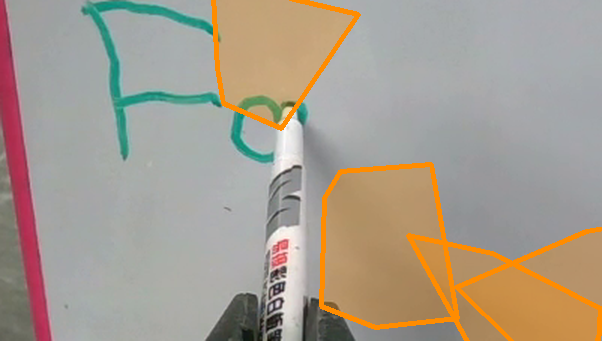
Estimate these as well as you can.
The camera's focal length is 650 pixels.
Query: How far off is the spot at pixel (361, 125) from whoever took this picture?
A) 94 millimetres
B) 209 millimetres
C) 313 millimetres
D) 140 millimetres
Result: B
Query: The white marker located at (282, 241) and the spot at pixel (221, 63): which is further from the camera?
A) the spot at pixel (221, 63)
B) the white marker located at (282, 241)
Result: A
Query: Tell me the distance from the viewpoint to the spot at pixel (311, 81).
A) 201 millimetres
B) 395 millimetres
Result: A
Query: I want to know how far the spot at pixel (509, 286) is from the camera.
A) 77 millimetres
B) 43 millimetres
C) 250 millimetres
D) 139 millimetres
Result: C
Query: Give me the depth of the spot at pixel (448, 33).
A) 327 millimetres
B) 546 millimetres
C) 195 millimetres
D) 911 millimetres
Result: C
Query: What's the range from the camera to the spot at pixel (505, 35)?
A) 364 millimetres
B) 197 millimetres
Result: B
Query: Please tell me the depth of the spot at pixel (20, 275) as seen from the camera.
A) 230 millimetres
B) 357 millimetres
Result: B
